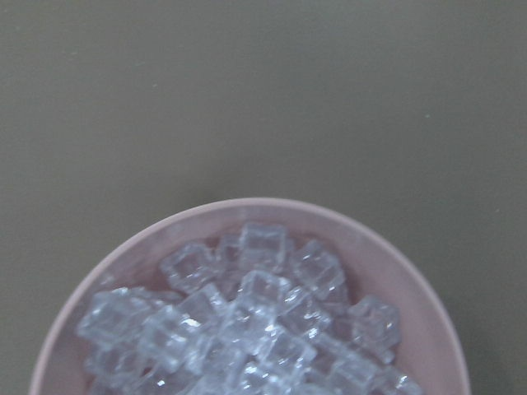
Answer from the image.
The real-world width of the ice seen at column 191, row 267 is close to 3 cm.
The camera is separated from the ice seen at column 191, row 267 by 22 cm.
